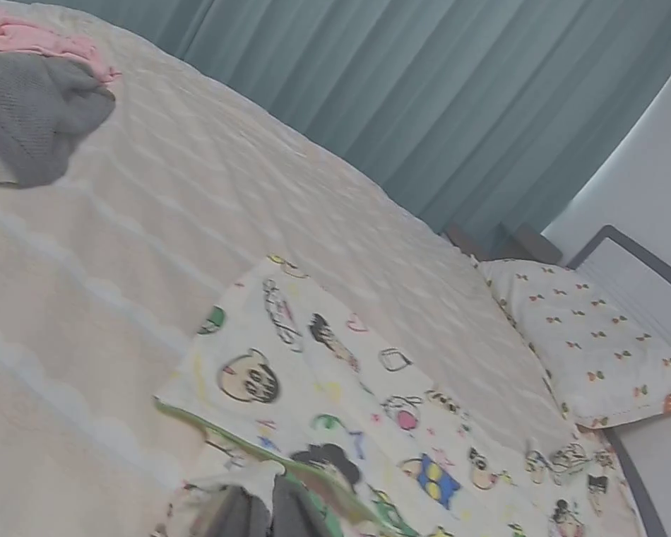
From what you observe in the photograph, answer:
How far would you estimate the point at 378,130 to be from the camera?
1403mm

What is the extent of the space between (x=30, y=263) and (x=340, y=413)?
229 mm

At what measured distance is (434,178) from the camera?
4.908 feet

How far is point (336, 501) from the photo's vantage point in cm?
17.9

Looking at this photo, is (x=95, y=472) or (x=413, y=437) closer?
(x=95, y=472)

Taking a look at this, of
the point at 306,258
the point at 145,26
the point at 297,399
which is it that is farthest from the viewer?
the point at 145,26

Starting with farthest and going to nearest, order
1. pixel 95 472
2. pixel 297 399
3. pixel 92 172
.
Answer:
pixel 92 172 > pixel 297 399 > pixel 95 472

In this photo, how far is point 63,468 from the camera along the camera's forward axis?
113 mm

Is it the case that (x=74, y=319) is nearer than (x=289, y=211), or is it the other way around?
(x=74, y=319)

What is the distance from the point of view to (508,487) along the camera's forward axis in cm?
30.4

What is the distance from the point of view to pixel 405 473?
24.4cm

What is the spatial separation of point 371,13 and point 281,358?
4.568 ft

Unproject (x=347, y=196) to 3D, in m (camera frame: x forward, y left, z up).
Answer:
(0.837, -0.028, 0.163)

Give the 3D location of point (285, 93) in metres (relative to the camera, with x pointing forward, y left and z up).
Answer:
(1.328, 0.173, 0.673)

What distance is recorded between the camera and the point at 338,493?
0.178 meters

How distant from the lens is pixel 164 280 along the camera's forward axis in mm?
242

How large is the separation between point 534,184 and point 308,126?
991mm

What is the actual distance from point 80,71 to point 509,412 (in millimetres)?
753

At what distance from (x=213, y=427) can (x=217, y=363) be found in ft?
0.159

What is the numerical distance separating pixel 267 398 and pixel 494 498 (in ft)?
0.774

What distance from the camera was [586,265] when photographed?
48.13 inches

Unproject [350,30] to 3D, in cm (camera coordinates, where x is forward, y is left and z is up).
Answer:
(123.3, -8.3, 87.3)

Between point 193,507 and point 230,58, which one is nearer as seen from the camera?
point 193,507
